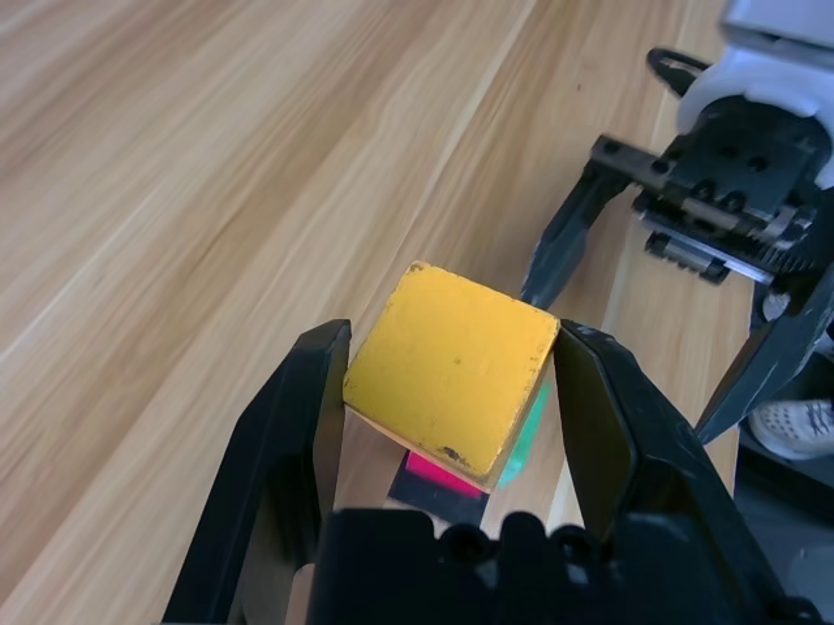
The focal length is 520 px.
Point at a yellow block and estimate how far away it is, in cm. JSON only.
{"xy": [445, 371], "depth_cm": 11.5}
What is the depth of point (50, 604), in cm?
24.2
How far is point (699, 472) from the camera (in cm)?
7.6
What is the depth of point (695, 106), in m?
0.232
